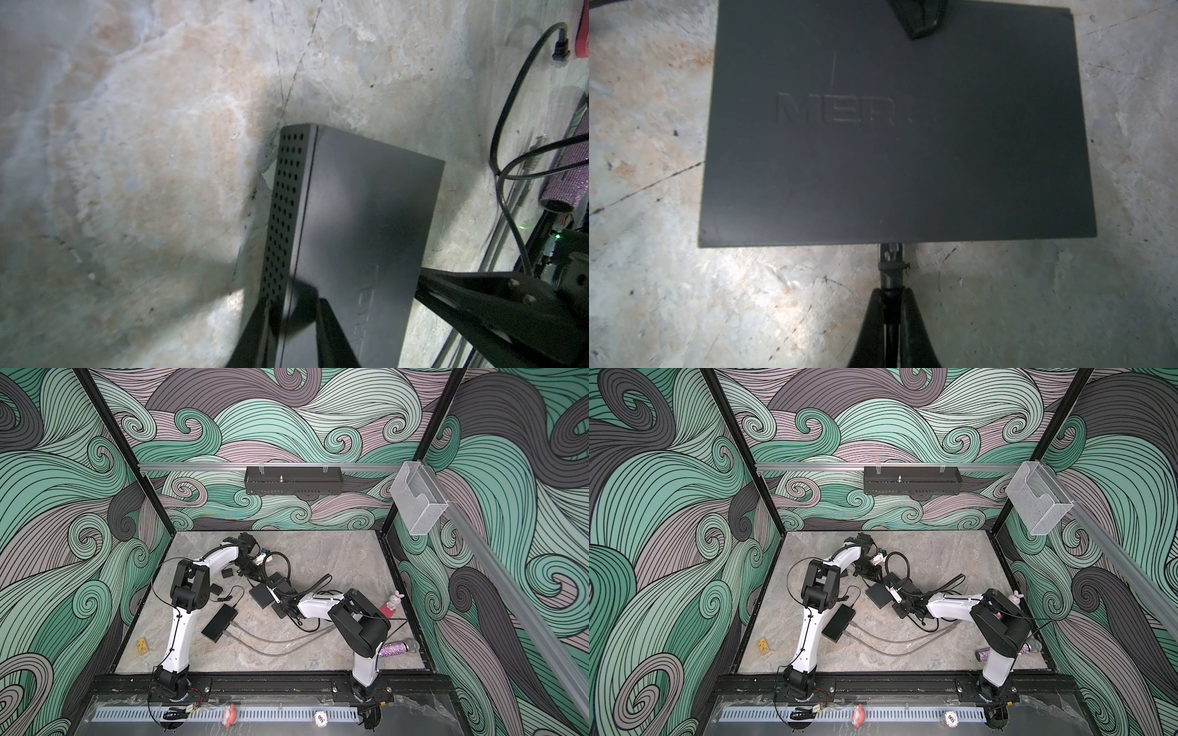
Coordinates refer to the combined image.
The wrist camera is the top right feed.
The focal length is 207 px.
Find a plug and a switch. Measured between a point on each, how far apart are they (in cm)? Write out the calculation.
Plug: pixel (891, 255), depth: about 8.9 cm
Switch: pixel (895, 127), depth: about 9.1 cm
Gap across the image: about 5.2 cm
Depth gap = 9.1 - 8.9 = 0.2 cm
Total distance = sqrt(gap across the image^2 + depth gap^2) = sqrt(5.2^2 + 0.2^2) = 5.2 cm
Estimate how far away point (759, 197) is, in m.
0.082
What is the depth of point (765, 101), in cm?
8.6
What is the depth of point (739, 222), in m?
0.080
